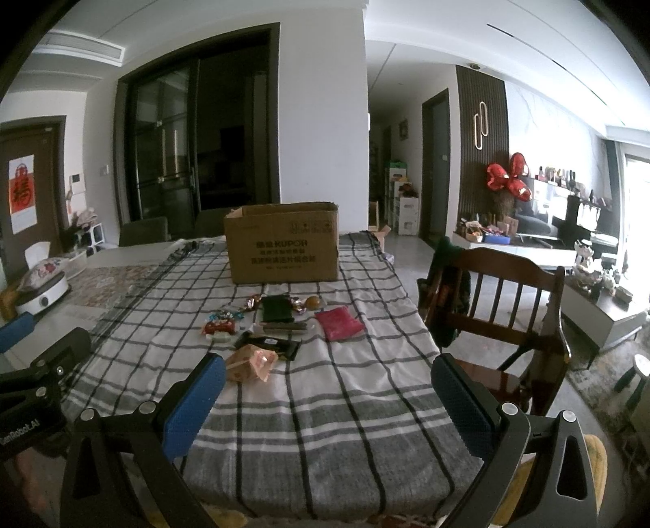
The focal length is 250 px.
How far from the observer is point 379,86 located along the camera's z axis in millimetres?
2747

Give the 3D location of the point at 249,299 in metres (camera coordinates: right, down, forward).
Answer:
(-0.138, 0.034, 0.419)

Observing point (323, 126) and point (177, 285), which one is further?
point (323, 126)

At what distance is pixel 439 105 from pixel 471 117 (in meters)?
0.779

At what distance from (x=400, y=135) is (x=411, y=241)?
2.094 meters

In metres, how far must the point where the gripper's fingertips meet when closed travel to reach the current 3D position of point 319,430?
0.139

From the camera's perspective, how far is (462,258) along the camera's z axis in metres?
0.543

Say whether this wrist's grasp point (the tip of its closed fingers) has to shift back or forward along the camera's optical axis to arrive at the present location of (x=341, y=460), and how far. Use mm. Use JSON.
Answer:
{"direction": "forward", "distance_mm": 52}

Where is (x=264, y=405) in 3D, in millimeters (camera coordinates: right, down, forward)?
(-70, 134, 239)

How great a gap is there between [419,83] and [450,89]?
76.1cm

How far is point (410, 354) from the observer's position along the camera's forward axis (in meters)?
0.312

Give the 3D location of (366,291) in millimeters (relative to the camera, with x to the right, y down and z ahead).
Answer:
(72, 21, 478)

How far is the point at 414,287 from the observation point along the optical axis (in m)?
2.051

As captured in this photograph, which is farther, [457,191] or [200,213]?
[457,191]

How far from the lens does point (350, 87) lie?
50.09 inches

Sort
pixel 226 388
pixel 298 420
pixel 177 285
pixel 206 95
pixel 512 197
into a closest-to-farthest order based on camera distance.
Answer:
pixel 298 420 → pixel 226 388 → pixel 177 285 → pixel 206 95 → pixel 512 197

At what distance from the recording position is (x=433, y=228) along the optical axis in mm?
3150

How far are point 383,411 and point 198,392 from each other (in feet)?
0.683

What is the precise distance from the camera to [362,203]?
5.272ft

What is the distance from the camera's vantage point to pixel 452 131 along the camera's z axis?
7.014ft

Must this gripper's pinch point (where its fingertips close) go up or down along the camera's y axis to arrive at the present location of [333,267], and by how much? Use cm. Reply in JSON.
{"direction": "up", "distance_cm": 6.1}

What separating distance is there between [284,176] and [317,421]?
156.2 cm

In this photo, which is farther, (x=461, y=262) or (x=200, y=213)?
(x=200, y=213)

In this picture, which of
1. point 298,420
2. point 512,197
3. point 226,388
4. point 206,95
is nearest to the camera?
point 298,420

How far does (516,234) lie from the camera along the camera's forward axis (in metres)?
2.205

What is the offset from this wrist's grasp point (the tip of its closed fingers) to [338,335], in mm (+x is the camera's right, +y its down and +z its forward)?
(12, 41, 214)

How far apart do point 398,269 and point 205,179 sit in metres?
1.925
